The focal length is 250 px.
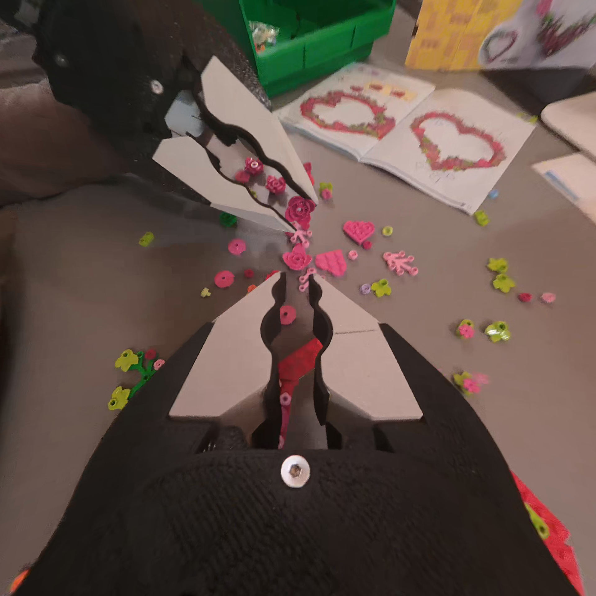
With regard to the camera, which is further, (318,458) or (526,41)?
(526,41)

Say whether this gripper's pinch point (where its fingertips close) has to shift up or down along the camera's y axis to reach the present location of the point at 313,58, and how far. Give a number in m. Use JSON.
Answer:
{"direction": "up", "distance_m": 0.274}

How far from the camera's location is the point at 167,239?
22.9 cm

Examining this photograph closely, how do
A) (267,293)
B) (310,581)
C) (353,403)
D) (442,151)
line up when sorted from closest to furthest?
(310,581)
(353,403)
(267,293)
(442,151)

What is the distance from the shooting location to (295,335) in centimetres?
18.7

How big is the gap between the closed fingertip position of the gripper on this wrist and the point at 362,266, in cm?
8.1

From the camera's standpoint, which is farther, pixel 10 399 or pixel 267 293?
pixel 10 399

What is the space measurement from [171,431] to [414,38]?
0.477m

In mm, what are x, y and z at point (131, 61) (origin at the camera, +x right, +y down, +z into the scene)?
(-87, -124, 131)

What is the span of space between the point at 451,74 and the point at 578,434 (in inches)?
16.84

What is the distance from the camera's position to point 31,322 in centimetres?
19.7

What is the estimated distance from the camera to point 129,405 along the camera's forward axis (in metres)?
0.067

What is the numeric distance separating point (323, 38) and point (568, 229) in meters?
0.325

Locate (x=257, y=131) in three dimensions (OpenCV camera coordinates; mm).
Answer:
(-26, -104, 156)

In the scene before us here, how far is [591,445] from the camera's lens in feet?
0.494

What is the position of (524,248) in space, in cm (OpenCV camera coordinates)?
(19.3, -4.3, 21.3)

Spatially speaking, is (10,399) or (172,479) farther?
(10,399)

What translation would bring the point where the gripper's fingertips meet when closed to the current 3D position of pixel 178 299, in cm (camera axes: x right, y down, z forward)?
(-9.6, 1.5, 4.9)

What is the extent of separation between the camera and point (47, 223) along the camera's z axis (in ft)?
0.790

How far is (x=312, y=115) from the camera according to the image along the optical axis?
298mm

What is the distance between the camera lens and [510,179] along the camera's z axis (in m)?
0.249

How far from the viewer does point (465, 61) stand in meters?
0.327

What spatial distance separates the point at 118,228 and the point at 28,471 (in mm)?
192

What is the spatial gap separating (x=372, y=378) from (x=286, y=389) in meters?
0.100

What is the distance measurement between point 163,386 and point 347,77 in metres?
0.428

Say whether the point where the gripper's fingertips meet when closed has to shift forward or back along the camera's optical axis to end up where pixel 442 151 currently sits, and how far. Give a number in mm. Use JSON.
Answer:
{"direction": "forward", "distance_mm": 110}

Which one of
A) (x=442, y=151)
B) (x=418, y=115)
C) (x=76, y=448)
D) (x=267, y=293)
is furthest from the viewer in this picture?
(x=418, y=115)
